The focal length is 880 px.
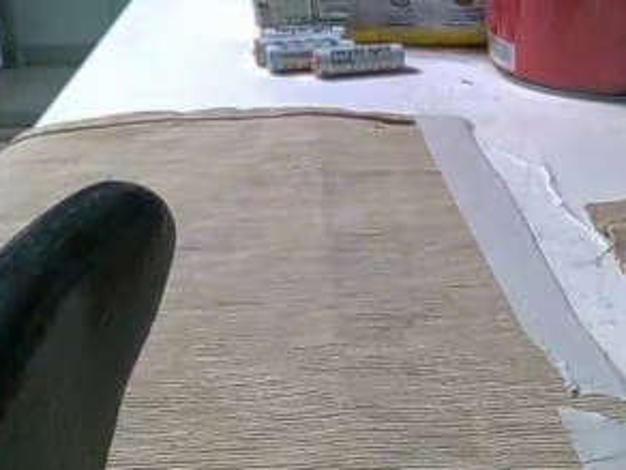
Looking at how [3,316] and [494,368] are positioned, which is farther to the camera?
[494,368]

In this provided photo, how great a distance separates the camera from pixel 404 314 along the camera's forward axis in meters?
0.241

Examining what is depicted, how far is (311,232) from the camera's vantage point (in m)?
0.284

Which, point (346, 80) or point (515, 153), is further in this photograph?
point (346, 80)

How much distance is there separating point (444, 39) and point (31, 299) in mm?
421

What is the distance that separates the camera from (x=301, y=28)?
47.1 centimetres

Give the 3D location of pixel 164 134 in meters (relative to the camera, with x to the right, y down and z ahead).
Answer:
(-0.061, -0.042, 0.361)

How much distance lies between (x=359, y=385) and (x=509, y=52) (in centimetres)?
24.8

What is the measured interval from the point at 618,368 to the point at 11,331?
18.2 cm

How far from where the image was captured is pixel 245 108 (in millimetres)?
394

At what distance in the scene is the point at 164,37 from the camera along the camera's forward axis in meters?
0.498

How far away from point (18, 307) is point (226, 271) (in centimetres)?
19.1

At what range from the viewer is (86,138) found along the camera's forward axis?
1.181ft

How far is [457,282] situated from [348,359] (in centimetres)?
4.9

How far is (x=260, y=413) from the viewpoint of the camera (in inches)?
8.14

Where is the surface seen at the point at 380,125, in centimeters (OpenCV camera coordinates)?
(2.9, -4.6, 36.5)

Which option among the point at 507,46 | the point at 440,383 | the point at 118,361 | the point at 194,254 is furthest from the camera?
the point at 507,46

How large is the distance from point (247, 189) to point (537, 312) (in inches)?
4.62

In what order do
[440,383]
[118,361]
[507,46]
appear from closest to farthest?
[118,361]
[440,383]
[507,46]

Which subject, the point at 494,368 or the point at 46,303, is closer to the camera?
the point at 46,303

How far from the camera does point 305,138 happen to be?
353 millimetres

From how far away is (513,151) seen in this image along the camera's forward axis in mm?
345

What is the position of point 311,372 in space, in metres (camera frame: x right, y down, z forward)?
(0.000, 0.034, 0.219)
